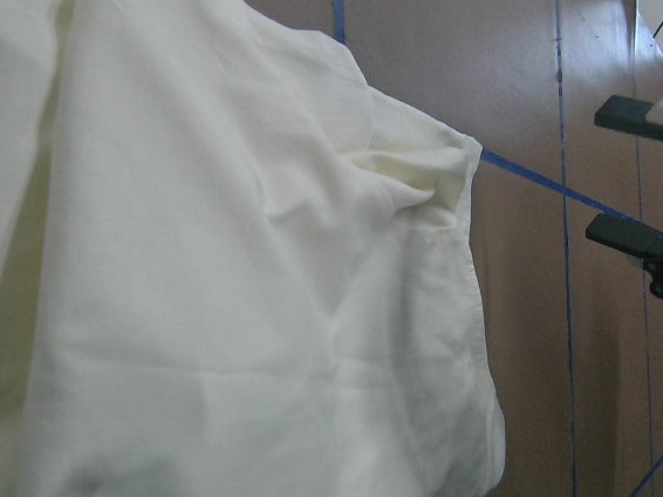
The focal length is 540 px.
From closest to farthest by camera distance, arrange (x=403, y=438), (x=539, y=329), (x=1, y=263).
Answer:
(x=1, y=263), (x=403, y=438), (x=539, y=329)

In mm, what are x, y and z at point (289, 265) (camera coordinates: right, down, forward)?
(-18, 7, 237)

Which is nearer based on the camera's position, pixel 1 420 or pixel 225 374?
pixel 1 420

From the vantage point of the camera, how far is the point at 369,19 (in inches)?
13.21

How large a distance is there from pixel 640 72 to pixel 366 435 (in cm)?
97.5

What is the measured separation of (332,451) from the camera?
0.248 m

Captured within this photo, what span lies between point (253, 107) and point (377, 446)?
0.177 m

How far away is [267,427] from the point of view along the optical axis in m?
0.211

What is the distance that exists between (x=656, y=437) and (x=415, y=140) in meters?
0.874

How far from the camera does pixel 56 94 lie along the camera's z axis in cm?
16.8

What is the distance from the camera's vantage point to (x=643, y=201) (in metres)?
0.949

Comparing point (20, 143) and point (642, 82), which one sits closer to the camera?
point (20, 143)

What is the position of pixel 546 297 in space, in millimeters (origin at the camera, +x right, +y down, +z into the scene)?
(215, 49, 549)

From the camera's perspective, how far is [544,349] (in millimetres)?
536

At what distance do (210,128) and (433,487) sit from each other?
225mm

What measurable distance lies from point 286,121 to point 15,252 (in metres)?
0.130

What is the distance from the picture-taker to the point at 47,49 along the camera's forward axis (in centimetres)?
16.8

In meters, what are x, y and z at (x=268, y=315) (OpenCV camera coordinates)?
(-0.025, 0.027, 0.219)

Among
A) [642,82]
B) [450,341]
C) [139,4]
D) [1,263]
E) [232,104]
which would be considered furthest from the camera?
[642,82]

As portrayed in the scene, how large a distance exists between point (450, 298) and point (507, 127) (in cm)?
21.3

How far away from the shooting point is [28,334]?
6.53 inches

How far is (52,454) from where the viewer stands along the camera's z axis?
0.145m

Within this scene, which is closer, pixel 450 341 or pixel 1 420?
pixel 1 420
